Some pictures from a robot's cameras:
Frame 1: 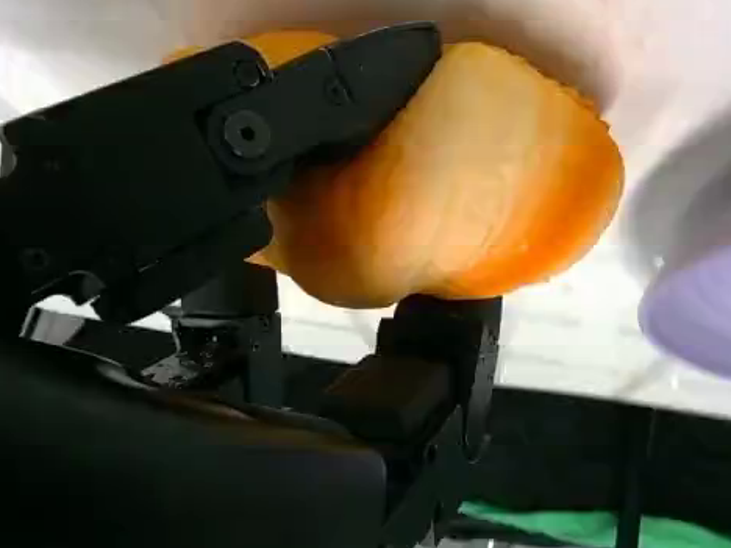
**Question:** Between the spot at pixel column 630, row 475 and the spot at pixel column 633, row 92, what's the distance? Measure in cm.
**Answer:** 68.5

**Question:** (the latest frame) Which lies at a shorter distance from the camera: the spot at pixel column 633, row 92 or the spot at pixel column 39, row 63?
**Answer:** spot at pixel column 633, row 92

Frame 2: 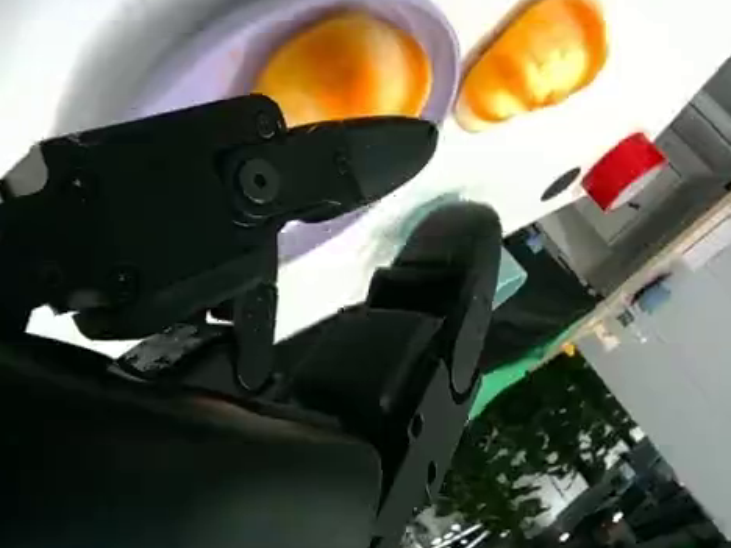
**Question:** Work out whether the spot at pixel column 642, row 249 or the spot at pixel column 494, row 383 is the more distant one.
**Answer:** spot at pixel column 642, row 249

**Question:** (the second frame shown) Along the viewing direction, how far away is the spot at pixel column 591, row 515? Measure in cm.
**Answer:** 409.8

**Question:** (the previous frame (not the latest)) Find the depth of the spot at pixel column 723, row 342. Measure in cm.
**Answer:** 22.3

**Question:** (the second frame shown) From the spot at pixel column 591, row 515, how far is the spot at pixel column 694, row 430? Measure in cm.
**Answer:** 210.3

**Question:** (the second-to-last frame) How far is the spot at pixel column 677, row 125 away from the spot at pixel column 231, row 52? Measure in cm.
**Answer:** 10.0

